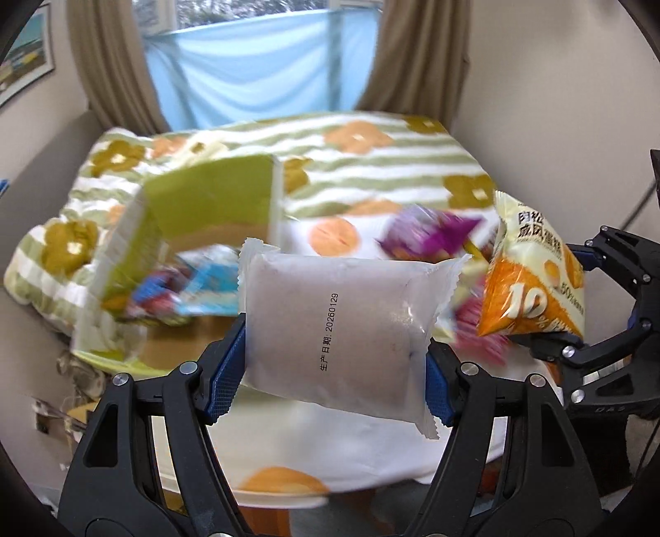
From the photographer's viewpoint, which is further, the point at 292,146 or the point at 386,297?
the point at 292,146

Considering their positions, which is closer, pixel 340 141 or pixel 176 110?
pixel 340 141

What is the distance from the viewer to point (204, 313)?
25.6cm

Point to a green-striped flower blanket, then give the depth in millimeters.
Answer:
[371, 165], 873 millimeters

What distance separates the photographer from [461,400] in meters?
0.062

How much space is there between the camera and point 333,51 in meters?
1.093

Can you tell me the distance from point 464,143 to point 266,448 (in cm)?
148.7

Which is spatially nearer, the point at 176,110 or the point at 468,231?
the point at 468,231

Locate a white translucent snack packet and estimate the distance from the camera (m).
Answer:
[342,331], 0.093 m

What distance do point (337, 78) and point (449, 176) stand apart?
3.059 ft

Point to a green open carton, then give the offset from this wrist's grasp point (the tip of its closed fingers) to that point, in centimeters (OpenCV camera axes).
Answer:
(198, 231), offset (-23.3, -7.6, 28.2)

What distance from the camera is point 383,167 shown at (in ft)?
2.835

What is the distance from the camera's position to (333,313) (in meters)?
0.096

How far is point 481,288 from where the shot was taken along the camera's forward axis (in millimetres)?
276

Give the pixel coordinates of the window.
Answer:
(256, 70)

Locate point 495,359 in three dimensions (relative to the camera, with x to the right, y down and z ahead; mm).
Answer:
(218, 137, 264)

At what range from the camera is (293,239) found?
414mm

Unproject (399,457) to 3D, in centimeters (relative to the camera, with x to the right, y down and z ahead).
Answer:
(7.8, 22.4, 20.9)

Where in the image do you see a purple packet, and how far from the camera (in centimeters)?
[429,236], 30.5 centimeters

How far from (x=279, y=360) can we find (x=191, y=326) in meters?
0.279

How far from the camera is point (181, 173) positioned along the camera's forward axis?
0.353m

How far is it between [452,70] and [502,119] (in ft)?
1.415
